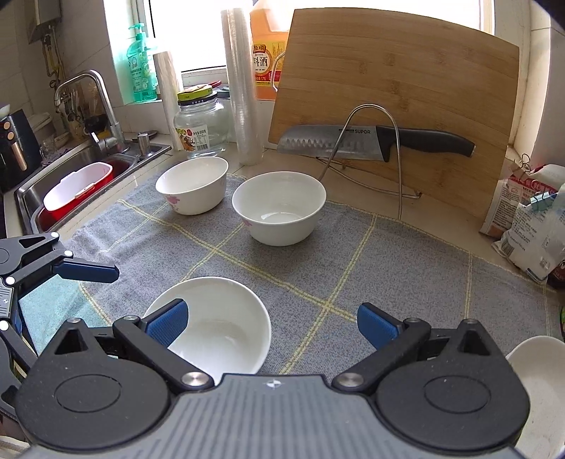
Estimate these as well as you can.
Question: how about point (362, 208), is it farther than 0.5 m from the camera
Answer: no

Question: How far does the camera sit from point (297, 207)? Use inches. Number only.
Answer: 13.7

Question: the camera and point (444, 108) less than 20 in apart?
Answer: yes

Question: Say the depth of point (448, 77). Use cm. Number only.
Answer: 22.6

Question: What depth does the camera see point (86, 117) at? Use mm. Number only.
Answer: 824

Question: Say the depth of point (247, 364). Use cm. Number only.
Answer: 21.3

